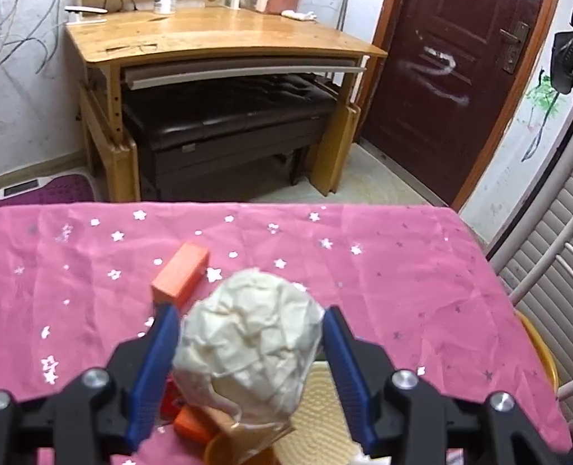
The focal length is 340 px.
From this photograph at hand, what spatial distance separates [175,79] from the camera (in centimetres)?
82.6

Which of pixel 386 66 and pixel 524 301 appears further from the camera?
pixel 386 66

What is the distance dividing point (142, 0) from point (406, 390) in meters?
1.537

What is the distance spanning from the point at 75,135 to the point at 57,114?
5.70 inches

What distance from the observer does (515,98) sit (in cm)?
123.5

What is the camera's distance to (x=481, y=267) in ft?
1.226

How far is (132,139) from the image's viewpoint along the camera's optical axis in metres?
0.900

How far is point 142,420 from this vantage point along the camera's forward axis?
0.067 m

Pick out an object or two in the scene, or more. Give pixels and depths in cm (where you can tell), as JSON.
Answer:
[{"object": "wooden desk", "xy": [222, 31], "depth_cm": 94.9}, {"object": "orange cup", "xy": [239, 461]}, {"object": "round cream brush", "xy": [317, 433], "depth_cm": 18.2}, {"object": "orange box", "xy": [181, 271], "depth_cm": 25.3}, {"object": "crumpled white paper ball", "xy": [250, 344], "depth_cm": 9.8}, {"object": "pink table", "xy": [49, 283], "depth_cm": 23.5}]

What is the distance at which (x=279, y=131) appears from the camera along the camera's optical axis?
1.265m

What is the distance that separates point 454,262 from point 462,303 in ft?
0.193

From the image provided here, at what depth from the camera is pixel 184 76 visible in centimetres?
83.2

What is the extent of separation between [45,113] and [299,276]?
142.9 centimetres

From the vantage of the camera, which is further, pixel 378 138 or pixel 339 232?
pixel 378 138

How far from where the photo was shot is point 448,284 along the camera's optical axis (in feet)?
1.118

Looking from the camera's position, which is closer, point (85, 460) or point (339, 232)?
point (85, 460)

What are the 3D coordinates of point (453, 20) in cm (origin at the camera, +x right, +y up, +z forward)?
(88.5, 106.4, 136.4)

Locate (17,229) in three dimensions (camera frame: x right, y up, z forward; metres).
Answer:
(-0.259, 0.002, 0.259)
